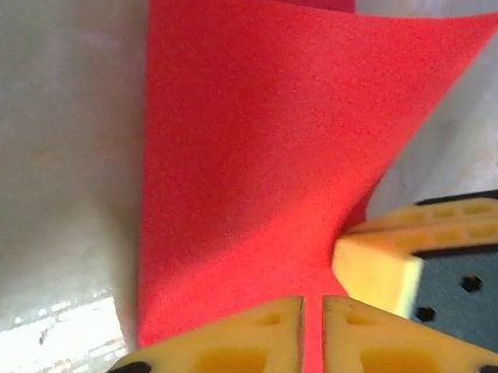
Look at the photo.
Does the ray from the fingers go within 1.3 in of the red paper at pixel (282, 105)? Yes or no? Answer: yes
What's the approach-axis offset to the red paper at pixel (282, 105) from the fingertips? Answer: About 5.5 cm along the axis.
